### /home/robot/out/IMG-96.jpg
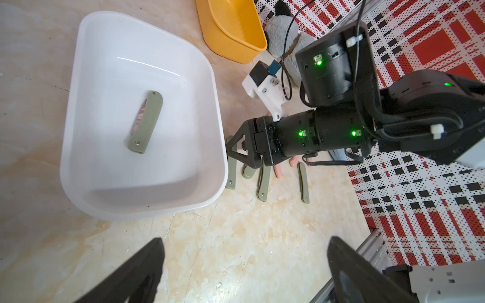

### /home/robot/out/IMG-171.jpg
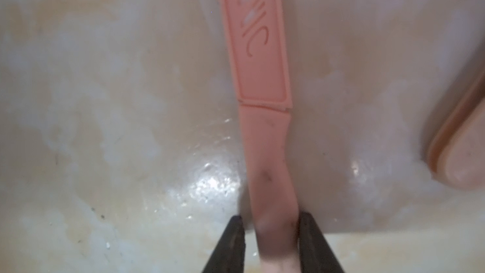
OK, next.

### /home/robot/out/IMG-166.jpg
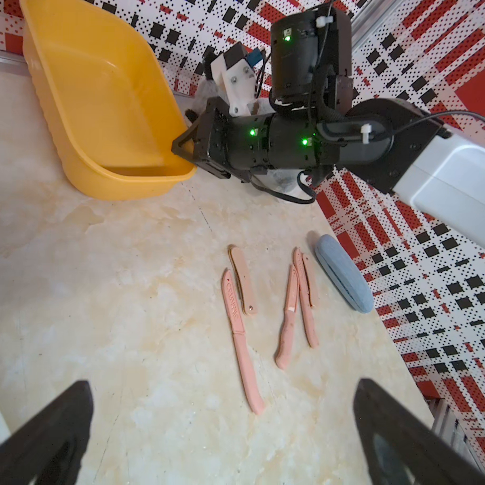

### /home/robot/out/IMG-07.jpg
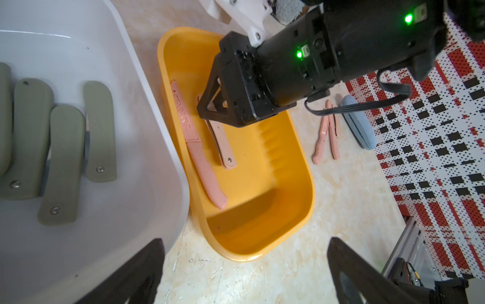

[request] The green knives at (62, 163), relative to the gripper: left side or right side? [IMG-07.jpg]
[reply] Left.
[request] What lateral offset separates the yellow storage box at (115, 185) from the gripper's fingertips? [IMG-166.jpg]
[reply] Left 11.3 cm.
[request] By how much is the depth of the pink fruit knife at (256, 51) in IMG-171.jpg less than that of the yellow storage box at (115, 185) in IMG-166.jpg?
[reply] 21.4 cm.
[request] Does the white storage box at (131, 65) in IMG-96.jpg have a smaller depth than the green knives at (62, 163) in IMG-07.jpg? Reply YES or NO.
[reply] NO.
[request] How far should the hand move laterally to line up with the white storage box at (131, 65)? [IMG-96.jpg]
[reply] Left 17.9 cm.
